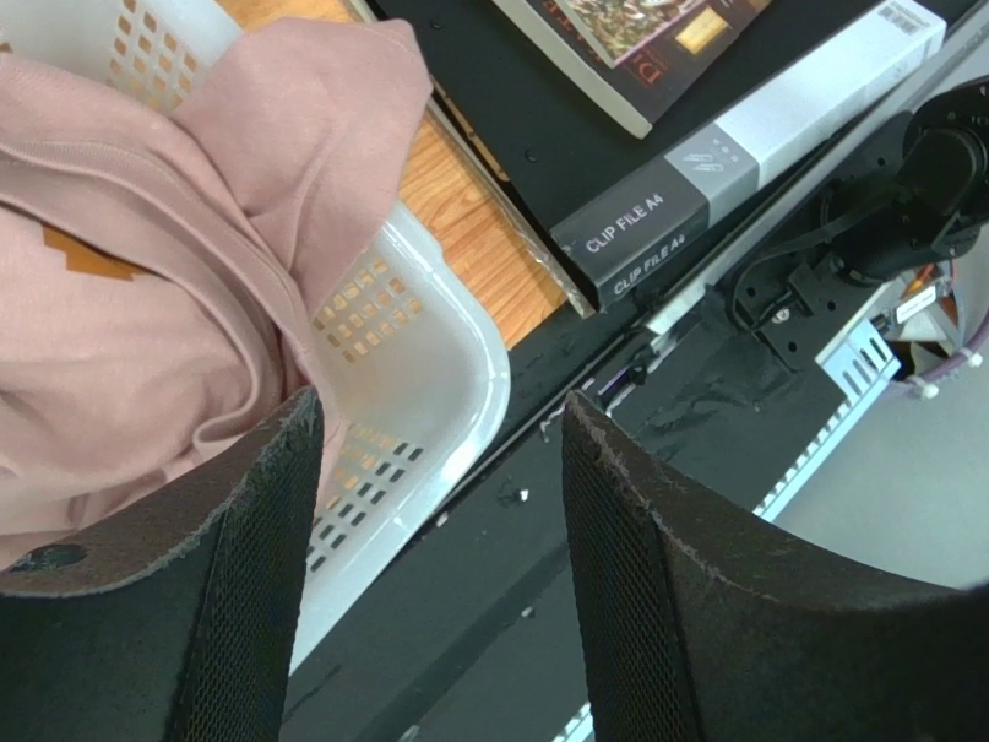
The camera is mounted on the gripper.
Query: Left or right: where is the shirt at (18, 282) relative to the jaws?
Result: left
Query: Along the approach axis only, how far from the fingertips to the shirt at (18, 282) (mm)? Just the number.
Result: 82
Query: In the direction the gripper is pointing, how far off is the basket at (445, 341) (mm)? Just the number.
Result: 104
